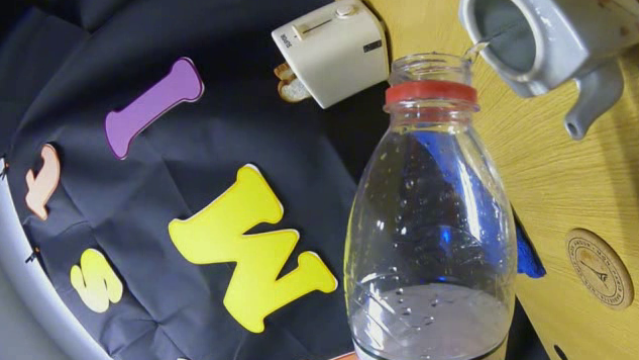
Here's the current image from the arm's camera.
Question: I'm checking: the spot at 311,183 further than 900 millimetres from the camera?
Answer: no

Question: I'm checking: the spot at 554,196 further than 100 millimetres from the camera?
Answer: yes

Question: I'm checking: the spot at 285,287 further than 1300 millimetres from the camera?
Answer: no

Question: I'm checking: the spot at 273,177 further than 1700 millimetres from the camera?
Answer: no

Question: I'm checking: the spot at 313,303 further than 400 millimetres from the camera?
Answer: yes

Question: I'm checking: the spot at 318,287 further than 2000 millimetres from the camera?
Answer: no

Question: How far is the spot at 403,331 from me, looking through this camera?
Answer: around 77 millimetres

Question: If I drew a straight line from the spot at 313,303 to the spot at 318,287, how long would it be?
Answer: around 62 millimetres

